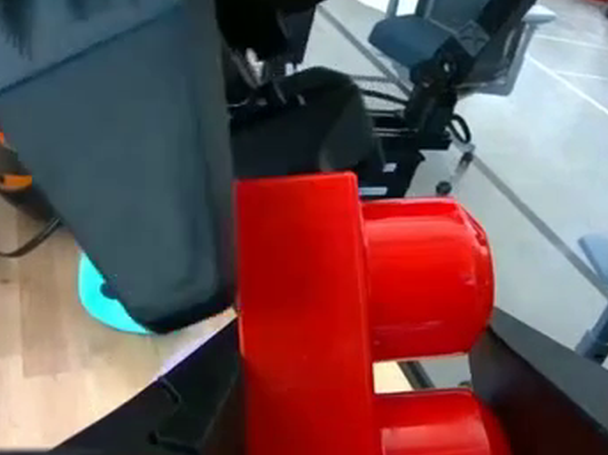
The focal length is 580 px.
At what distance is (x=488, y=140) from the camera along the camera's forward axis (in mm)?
3002

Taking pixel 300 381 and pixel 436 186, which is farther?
pixel 436 186

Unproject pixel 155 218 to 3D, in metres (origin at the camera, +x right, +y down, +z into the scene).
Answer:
(-0.017, -0.001, 0.065)

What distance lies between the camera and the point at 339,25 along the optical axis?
3.230m

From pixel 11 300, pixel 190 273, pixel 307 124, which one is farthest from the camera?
pixel 11 300

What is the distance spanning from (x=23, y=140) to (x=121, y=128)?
0.040ft

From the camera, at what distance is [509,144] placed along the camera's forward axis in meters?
3.019

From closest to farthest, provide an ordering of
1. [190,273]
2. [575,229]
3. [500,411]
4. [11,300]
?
1. [190,273]
2. [500,411]
3. [11,300]
4. [575,229]

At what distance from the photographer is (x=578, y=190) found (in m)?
2.788

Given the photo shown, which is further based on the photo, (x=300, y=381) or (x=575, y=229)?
(x=575, y=229)

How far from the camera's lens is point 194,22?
2.65 inches

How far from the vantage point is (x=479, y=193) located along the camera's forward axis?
254.1 cm

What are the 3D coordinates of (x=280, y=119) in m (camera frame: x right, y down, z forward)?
(-0.006, -0.029, 0.154)

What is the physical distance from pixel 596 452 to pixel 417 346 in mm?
29

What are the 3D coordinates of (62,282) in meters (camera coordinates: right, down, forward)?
(-0.188, 0.043, 0.453)

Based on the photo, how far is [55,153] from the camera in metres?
0.067

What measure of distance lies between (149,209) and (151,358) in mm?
376

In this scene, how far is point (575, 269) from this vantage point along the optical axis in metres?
2.231

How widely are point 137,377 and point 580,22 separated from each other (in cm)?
600.0

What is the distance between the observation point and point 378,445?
0.078m

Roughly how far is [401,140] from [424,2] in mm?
2073

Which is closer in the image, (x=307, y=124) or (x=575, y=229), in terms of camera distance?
(x=307, y=124)
